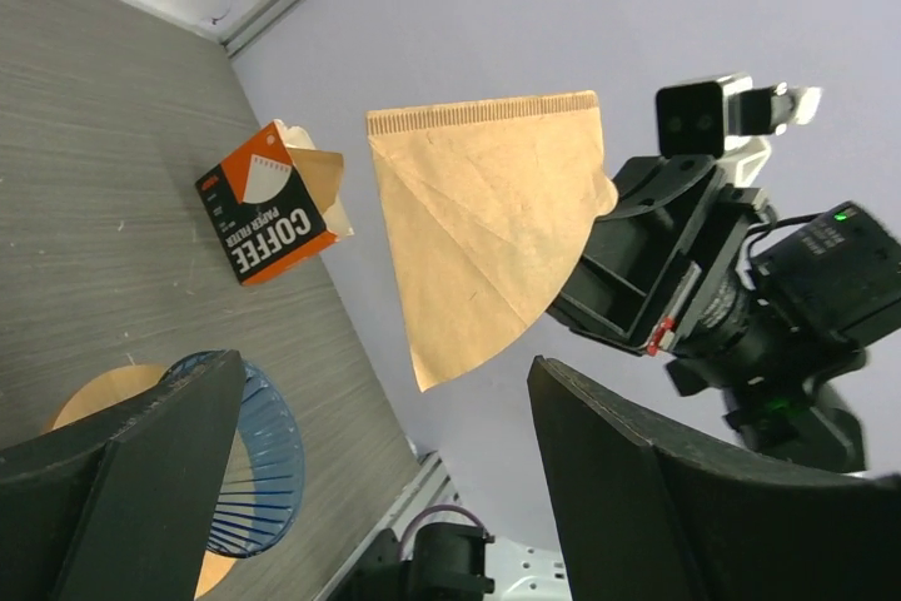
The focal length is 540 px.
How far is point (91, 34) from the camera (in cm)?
58.3
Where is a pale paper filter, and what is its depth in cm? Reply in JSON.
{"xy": [496, 187], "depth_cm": 22.4}
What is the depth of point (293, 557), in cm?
51.0
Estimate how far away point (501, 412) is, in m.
0.791
